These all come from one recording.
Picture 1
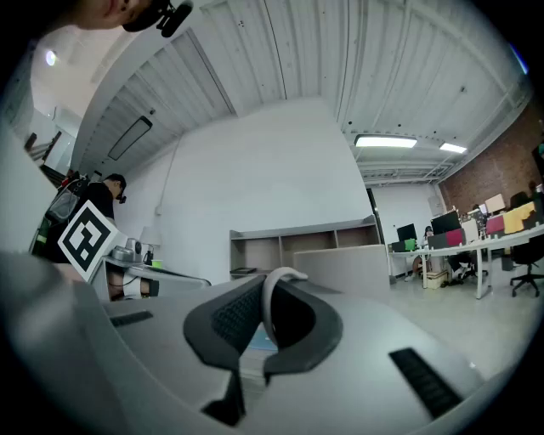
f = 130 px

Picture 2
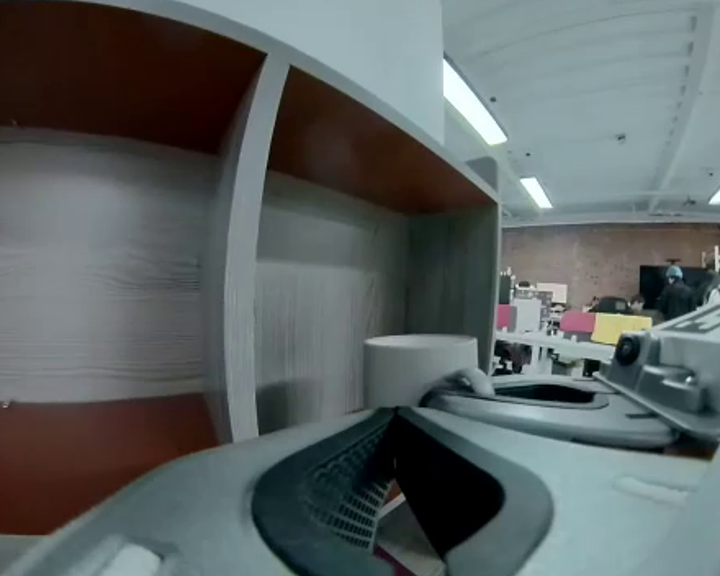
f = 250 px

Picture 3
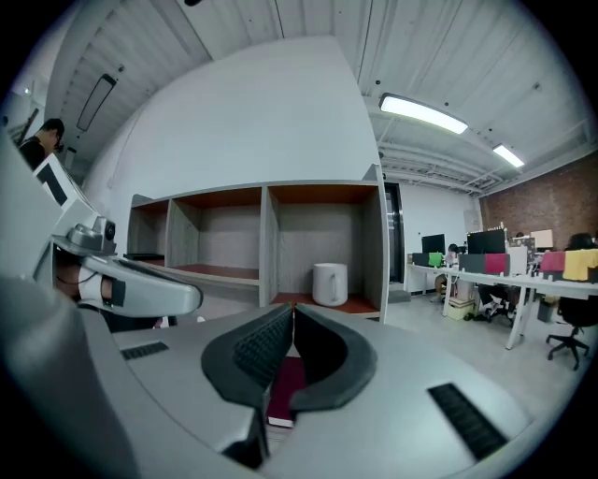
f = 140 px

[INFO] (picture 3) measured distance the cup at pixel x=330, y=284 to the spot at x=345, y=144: 443 mm
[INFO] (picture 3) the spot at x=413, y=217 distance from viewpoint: 2728 mm
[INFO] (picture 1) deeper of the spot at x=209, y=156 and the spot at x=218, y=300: the spot at x=209, y=156
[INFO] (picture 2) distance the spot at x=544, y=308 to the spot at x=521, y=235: 2619 mm
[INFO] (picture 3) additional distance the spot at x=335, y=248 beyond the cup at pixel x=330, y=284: 104 mm
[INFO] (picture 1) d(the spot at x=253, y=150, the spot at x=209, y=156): 500 mm
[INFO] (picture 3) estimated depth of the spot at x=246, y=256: 426 mm
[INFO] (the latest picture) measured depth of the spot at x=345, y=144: 416 mm
